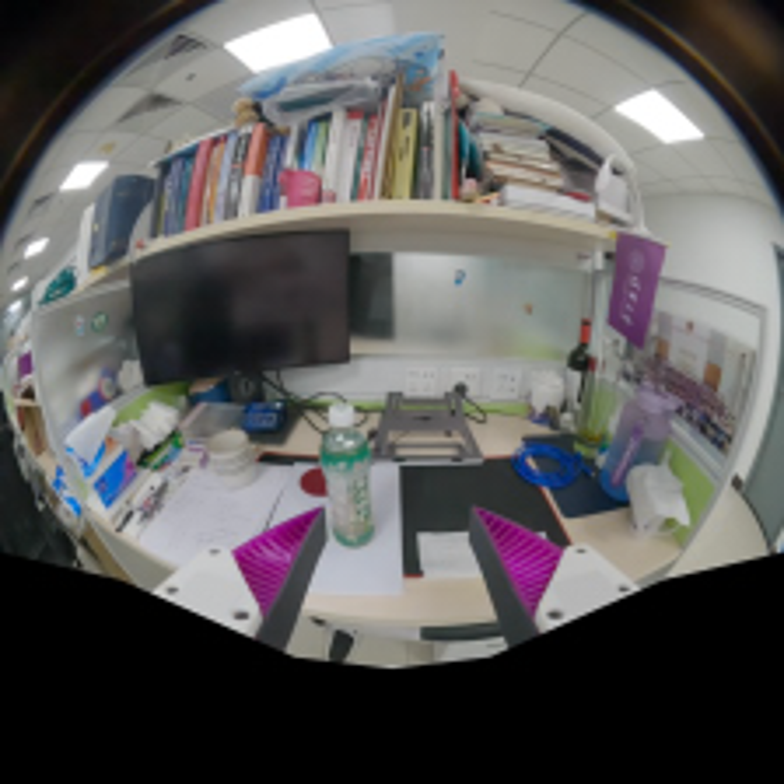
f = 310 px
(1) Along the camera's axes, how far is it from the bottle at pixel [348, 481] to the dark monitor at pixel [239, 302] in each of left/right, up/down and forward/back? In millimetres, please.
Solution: Left by 292 mm, up by 308 mm and forward by 255 mm
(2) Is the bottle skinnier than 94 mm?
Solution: Yes
